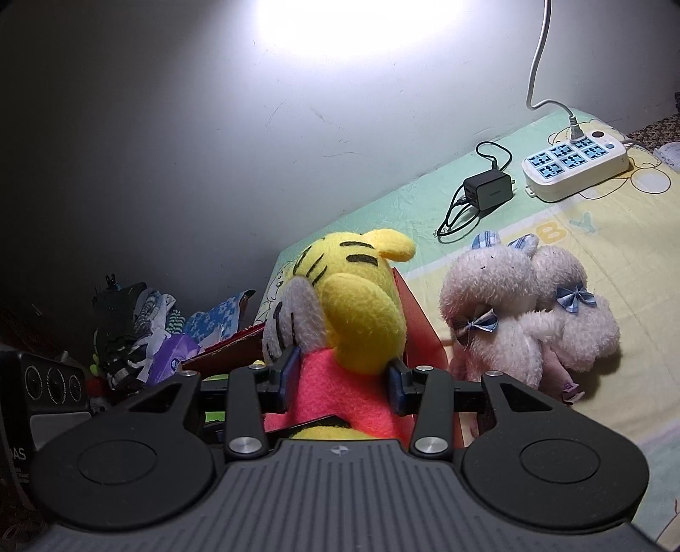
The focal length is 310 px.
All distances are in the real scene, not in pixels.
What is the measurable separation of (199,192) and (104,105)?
1.150 ft

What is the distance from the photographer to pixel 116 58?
0.44 metres

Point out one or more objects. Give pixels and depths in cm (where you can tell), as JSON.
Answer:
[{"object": "pale pink bunny plush", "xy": [531, 314], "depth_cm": 18.4}, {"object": "red box", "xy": [419, 327]}, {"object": "white power strip", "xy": [574, 165], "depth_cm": 32.1}, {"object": "black charger", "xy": [489, 191], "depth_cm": 39.7}]

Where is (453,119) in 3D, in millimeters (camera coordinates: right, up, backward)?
(215, 301, -533)

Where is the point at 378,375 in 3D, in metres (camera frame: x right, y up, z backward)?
(0.015, -0.041, -0.125)

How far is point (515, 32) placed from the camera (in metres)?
0.40

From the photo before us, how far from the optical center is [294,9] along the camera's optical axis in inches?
16.20

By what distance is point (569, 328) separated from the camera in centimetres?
19.7

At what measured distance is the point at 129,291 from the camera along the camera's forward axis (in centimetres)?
70.5

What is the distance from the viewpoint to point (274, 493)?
4.3 centimetres

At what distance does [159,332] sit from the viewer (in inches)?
26.04

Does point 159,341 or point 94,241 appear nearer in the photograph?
point 159,341

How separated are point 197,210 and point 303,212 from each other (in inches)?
10.31

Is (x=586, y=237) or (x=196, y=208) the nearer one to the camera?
(x=586, y=237)

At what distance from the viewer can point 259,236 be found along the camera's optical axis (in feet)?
2.42

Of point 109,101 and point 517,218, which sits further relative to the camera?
point 109,101

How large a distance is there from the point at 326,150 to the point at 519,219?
38.9 centimetres

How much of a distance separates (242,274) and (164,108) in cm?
47.0
